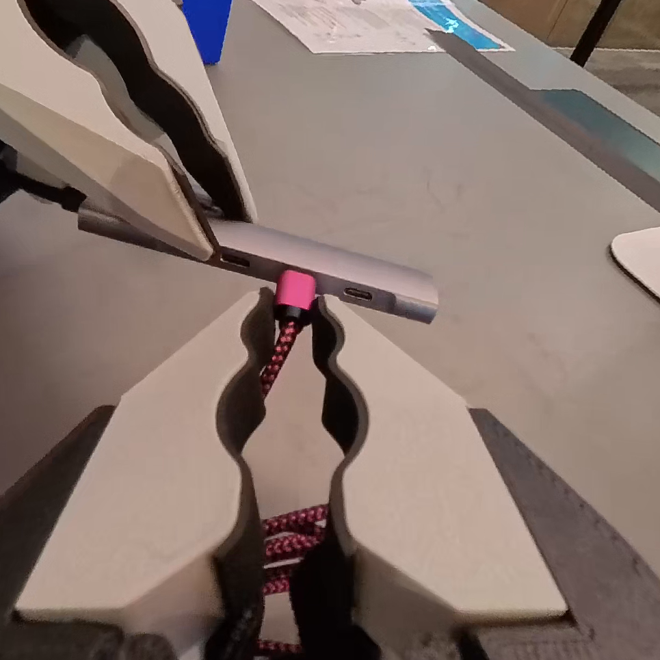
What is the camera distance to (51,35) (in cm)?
17.0

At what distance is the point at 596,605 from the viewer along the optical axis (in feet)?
0.213

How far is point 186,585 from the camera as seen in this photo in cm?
6.5

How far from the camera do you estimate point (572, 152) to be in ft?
1.621

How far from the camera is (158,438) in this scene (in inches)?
3.32

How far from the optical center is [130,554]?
66 mm

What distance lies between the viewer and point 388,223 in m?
0.348

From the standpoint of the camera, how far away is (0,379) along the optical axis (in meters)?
0.203
